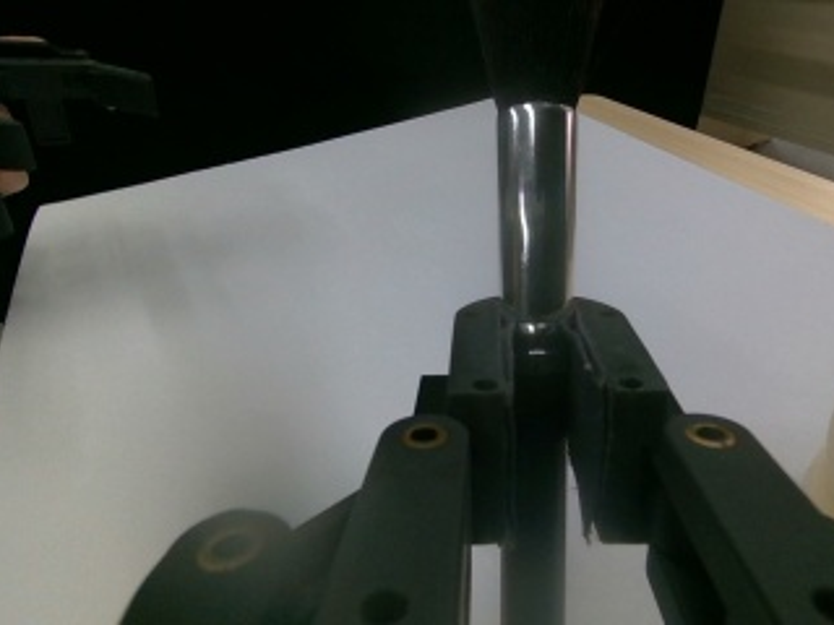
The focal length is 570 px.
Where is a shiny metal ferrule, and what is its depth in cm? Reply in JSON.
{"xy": [535, 123], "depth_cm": 8.0}
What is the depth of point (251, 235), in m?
0.423
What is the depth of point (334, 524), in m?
0.064
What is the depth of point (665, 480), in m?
0.067
